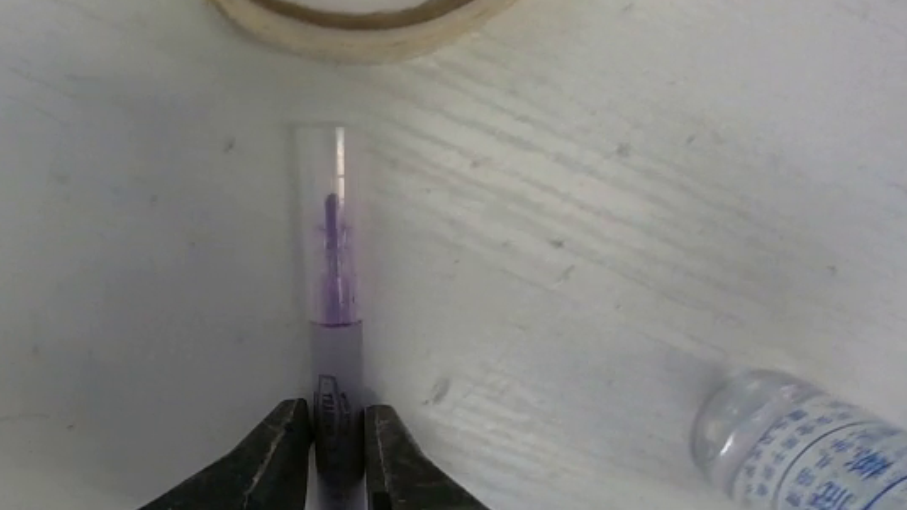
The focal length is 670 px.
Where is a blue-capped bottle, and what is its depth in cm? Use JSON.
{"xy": [795, 451], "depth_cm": 12.8}
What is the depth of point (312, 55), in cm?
13.0
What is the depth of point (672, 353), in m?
0.151
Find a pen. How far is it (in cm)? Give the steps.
Location: (328, 205)
Edges: (315, 387), (362, 384)
Apparent span = sqrt((362 - 315)**2 + (387 - 384)**2) = 47 px
True span ~ 1.0 cm
Depth = focal length * true span / apparent span = 670 * 1.0 / 47 = 14.3 cm
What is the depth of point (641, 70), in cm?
13.4
